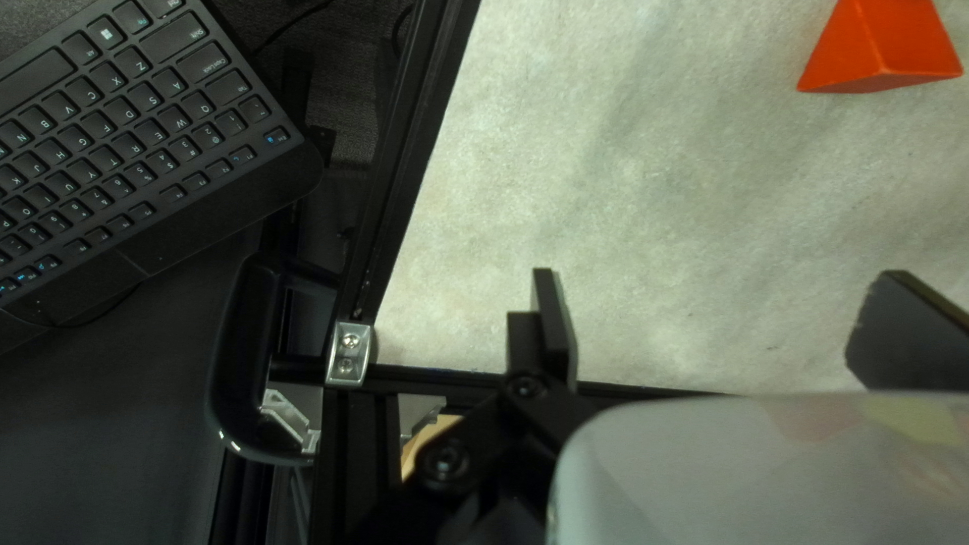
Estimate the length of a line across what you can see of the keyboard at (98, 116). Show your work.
Actual size ~ 18.0 cm
Edges: (53, 29), (175, 261)
Apparent size = sqrt((175 - 53)**2 + (261 - 29)**2) = 262 px
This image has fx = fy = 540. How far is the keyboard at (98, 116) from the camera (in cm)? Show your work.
Depth = focal length * actual size / apparent size = 540 * 18.0 / 262 = 37.1 cm
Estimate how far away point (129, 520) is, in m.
0.56
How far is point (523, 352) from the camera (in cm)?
12.3
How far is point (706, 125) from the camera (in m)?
0.24
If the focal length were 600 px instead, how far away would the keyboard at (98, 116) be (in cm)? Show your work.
Depth = focal length * actual size / apparent size = 600 * 18.0 / 262 = 41.2 cm
